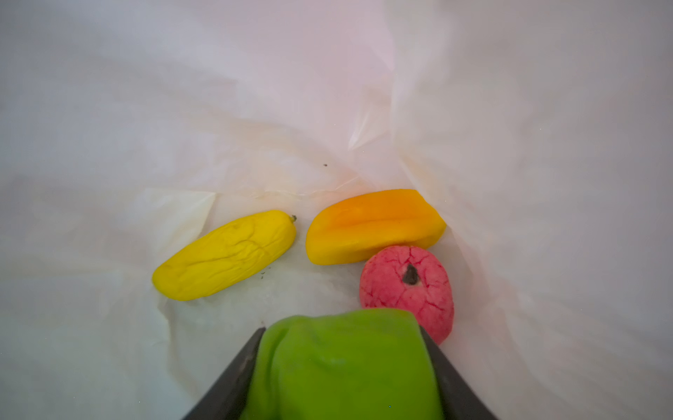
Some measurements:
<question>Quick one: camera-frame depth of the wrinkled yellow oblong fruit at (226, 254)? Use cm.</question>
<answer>around 20.3 centimetres</answer>
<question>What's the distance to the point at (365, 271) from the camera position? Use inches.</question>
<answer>around 7.1 inches</answer>
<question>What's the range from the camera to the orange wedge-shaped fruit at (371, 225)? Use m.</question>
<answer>around 0.196 metres</answer>
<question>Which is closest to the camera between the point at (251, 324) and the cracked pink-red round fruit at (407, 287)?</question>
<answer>the cracked pink-red round fruit at (407, 287)</answer>
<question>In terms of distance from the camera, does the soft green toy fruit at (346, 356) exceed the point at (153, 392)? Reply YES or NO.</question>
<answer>NO</answer>
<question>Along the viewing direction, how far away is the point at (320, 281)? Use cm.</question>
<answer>around 21.9 centimetres</answer>
